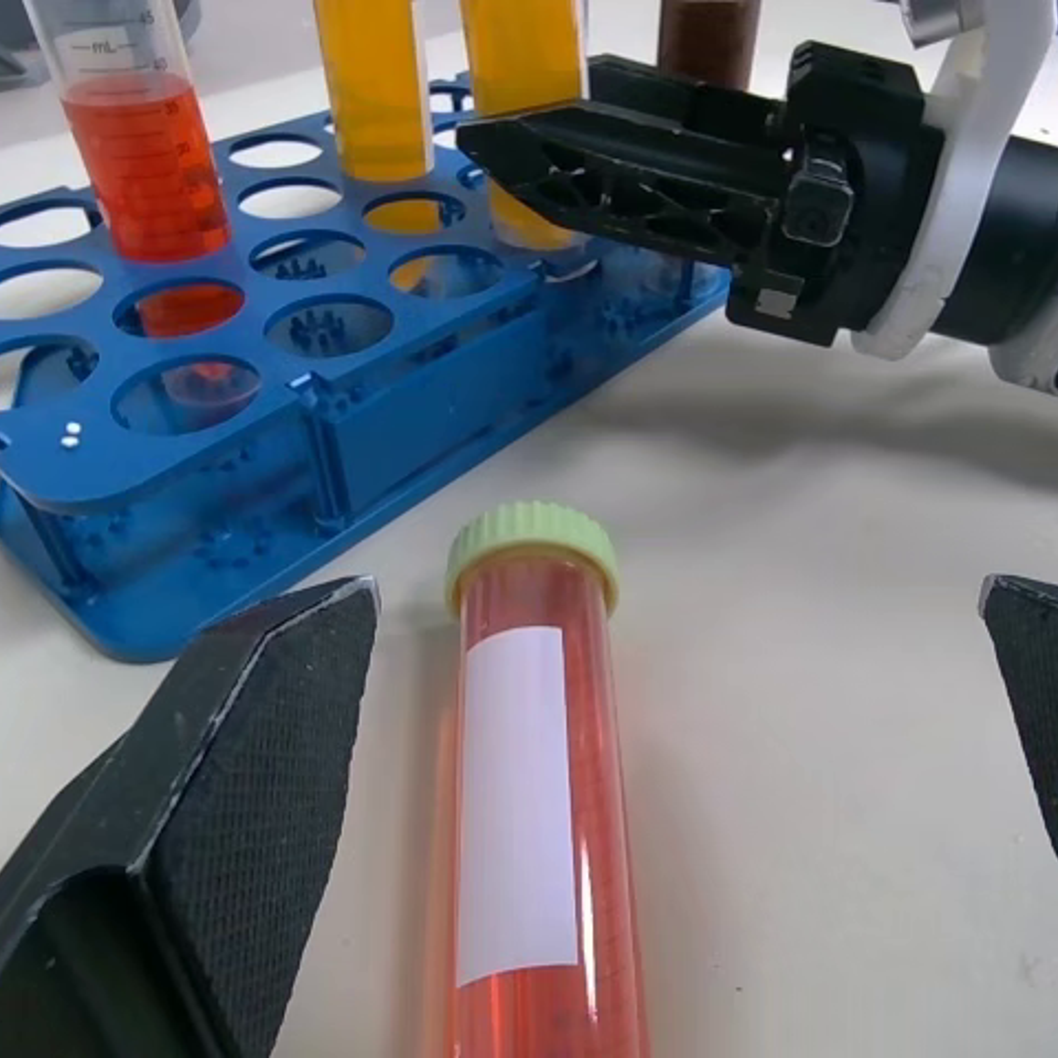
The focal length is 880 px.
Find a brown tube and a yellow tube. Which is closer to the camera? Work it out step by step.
Brown tube: pixel (706, 34), depth ≈ 24.0 cm
Yellow tube: pixel (525, 42), depth ≈ 19.5 cm
Depths: 19.5 < 24.0
Closer to the camera: yellow tube
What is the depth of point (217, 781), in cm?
6.4
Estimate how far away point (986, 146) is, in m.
0.175
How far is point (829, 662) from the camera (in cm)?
18.2
